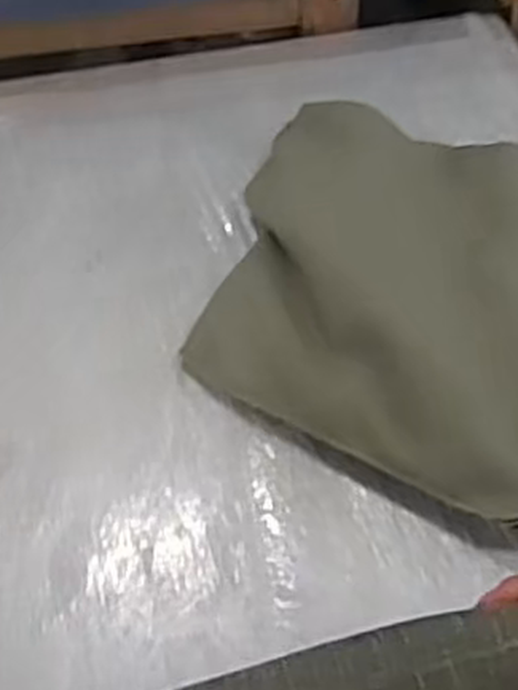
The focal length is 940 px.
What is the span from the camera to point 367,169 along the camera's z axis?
1.049m

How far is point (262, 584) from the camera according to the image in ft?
2.925

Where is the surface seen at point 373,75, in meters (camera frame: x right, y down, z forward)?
(0.161, -0.380, 1.308)

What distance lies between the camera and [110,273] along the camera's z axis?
3.589 ft

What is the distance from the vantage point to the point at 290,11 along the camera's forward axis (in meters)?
1.337

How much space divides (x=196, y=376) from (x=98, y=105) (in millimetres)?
490

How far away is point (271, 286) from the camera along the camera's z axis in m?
1.013

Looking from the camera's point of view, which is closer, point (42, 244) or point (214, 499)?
point (214, 499)

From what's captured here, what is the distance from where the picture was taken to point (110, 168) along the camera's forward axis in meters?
1.203

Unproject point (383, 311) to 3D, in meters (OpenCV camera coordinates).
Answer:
(0.124, -0.036, 0.964)

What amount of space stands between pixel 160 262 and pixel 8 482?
0.312 meters

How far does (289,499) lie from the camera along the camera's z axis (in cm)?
93.6

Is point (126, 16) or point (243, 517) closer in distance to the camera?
point (243, 517)

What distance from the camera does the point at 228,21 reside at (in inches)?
52.91

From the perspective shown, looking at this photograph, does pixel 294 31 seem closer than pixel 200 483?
No

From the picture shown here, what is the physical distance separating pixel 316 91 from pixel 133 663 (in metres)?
0.793

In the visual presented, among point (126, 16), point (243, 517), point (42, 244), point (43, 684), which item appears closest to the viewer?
point (43, 684)

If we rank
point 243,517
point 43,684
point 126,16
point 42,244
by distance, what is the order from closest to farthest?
point 43,684
point 243,517
point 42,244
point 126,16

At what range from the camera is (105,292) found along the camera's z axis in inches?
42.43

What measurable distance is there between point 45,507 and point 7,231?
0.384m

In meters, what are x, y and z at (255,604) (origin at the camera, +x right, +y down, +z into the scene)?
(-0.005, 0.229, 0.881)

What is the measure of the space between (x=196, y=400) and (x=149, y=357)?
7.6 centimetres

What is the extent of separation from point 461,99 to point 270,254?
15.71 inches
